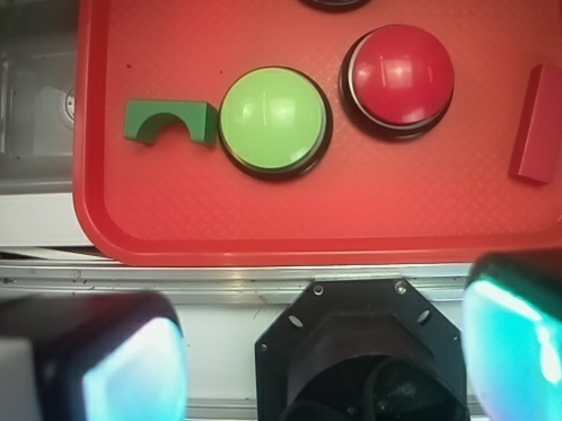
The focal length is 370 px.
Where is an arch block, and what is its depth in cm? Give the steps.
Pixel: (169, 122)
Opposite edges: (125, 121), (217, 123)
Size in the image = √((217 - 125)² + (123 - 121)²) = 92 px
Actual size ≈ 6.4 cm
Distance = focal length · actual size / size in the image = 370 · 6.4 / 92 = 25.7 cm
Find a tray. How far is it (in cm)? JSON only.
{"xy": [323, 238], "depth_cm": 29.0}
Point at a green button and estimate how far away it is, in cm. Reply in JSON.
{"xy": [275, 120], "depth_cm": 26.0}
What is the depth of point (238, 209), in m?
0.289
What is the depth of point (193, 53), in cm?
29.5
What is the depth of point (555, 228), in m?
0.295
